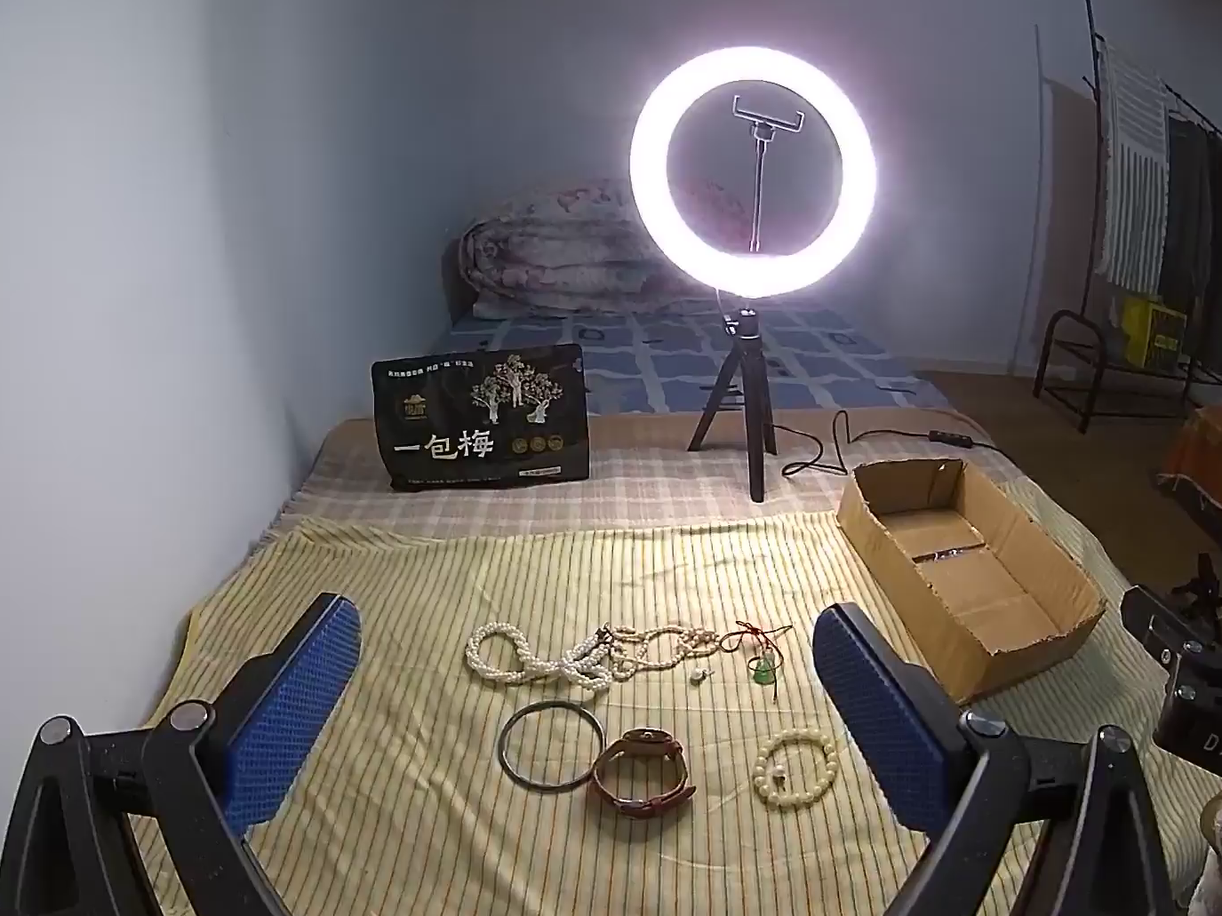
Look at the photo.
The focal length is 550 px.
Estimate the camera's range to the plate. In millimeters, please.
I don't see a plate.
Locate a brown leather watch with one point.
<638, 774>
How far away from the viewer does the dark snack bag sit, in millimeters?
roughly 598mm
